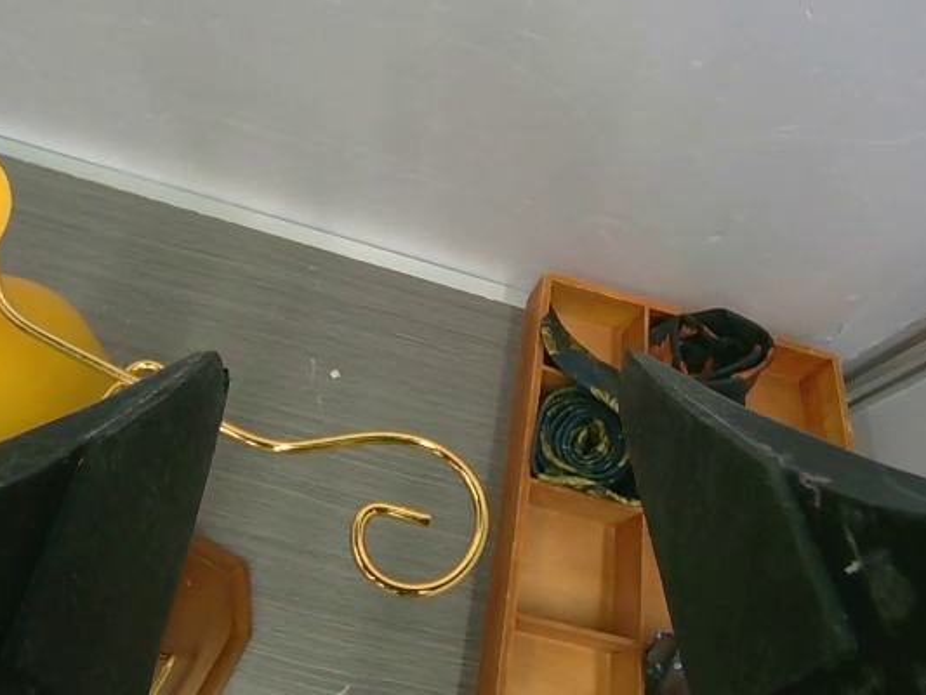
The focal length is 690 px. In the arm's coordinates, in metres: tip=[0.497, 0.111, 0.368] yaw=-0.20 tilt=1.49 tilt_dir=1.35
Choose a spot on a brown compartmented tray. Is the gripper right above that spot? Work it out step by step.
Brown compartmented tray: pixel (577, 556)
Spot straight below the gripper: (307, 625)
Error right in the picture: about 0.183 m
Error up in the picture: about 0.047 m
Picture right, in the arm's axes = (cos(yaw), sin(yaw)) = (cos(-0.20), sin(-0.20)) = (0.980, -0.199)
Picture up, in the arm's axes = (-sin(yaw), cos(yaw)) = (0.199, 0.980)
Move = error right * picture right + error up * picture up = 0.183 * (0.980, -0.199) + 0.047 * (0.199, 0.980) = (0.189, 0.010) m
Target = tip + move = (0.497, 0.111) + (0.189, 0.010) = (0.686, 0.121) m
Distance to move = sqrt(0.189^2 + 0.010^2) = 0.189 m
Lined up (within 0.02 m)? 0.189 >= 0.02, so no
